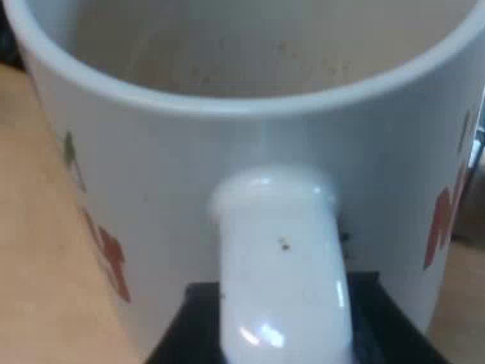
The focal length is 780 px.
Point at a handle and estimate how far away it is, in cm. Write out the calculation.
Position in the image: (284, 296)
Edges: (220, 314), (347, 305)
Apparent span = √((347 − 220)² + (314 − 305)²) = 127 px
Actual span ≈ 1.5 cm
Depth = focal length × actual span / apparent span = 780 × 1.5 / 127 = 9.2 cm
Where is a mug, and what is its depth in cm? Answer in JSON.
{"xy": [256, 19], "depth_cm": 17.8}
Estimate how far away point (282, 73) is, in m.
0.185
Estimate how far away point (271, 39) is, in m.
0.181
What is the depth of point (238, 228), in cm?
10.3
